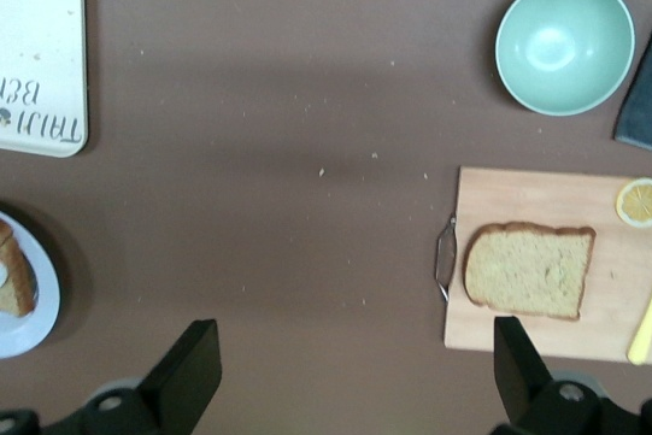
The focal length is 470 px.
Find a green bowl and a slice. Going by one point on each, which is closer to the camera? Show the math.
Green bowl: pixel (567, 35), depth ≈ 48.7 cm
Slice: pixel (523, 268), depth ≈ 54.1 cm
Compare the depths: 48.7 < 54.1
Answer: green bowl
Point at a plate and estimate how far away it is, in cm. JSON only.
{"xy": [43, 110], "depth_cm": 55.4}
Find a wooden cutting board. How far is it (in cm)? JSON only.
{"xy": [556, 200], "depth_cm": 53.3}
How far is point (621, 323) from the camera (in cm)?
56.7
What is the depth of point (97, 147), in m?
0.564
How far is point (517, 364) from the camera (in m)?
0.120
